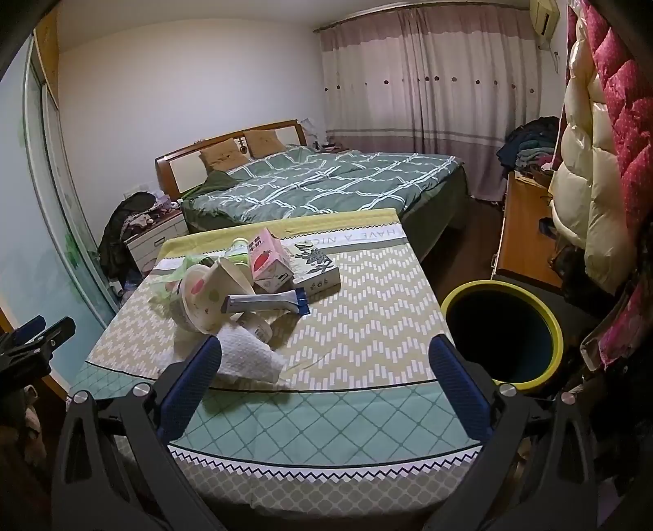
Operator: What is the distance between the camera and the spot at pixel <291, 54>?
A) 28.8 ft
B) 4.3 ft
C) 15.3 ft
D) 8.1 ft
Robot: D
Operator: Does the spot at pixel <372, 109> lie farther from the camera than the spot at pixel <206, 161>?
A) Yes
B) No
Robot: A
Operator: Which is closer to the camera if you compare the spot at pixel <465, 101> and the spot at pixel <138, 101>?
A) the spot at pixel <138, 101>
B) the spot at pixel <465, 101>
Robot: A
Operator: How far away from the viewer does the spot at pixel <417, 125> sit?
A) 4.1 ft
B) 2.0 ft
C) 8.5 ft
Robot: C
